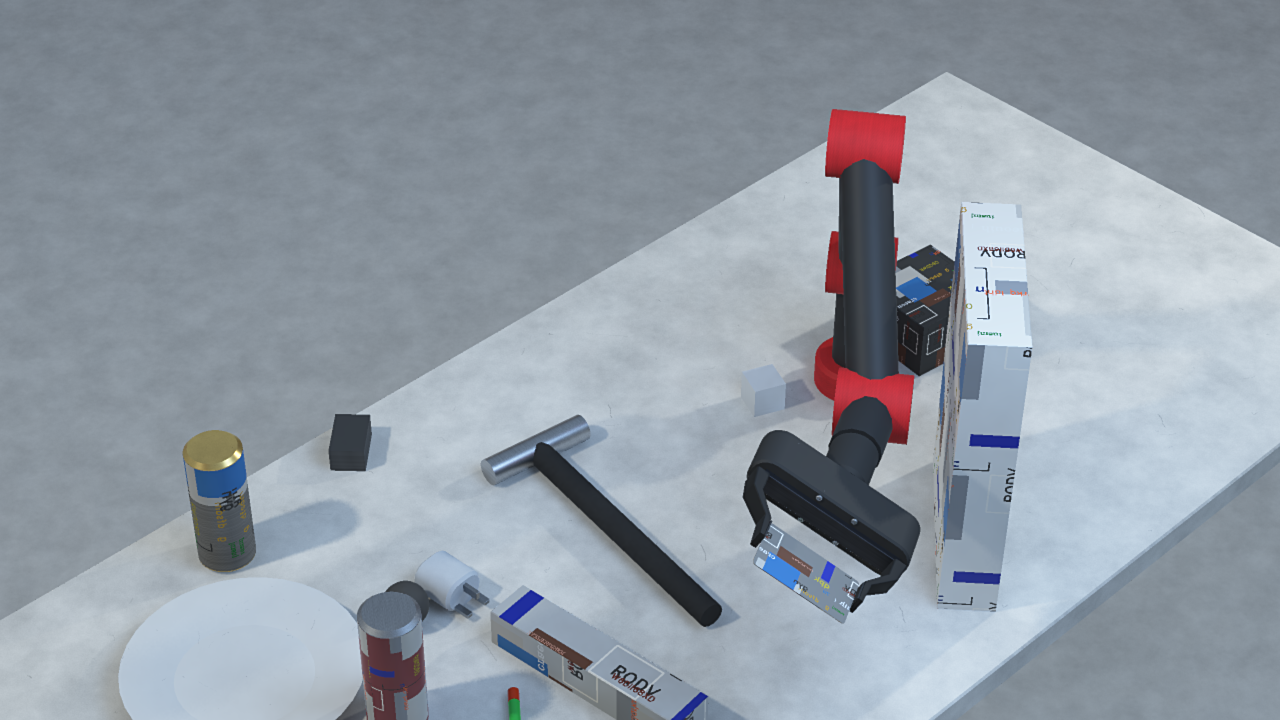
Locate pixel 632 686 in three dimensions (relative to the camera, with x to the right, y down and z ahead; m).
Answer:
(-0.006, 0.278, 2.096)

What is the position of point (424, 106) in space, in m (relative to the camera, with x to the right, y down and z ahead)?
(-0.385, -0.453, 4.401)

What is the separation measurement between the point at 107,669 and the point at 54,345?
180.5 cm

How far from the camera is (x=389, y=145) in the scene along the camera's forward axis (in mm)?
4308

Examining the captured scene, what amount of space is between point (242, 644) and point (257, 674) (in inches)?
1.57

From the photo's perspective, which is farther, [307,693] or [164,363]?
[164,363]

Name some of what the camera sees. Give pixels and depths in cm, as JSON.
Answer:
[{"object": "charger", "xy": [449, 582], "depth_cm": 219.9}, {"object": "hammer", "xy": [599, 510], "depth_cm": 228.7}]

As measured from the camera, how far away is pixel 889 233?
83.59 inches

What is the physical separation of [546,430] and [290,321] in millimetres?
1637

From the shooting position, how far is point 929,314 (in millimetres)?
2447

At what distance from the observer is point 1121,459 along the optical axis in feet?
7.804

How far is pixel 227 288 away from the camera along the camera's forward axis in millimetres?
3997

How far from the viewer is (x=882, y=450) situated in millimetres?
2049

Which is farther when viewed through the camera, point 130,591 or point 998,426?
point 130,591

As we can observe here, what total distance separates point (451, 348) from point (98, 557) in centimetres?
67.0

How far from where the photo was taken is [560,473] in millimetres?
2325

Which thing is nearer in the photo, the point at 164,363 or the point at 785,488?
the point at 785,488

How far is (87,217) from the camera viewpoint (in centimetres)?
414.3
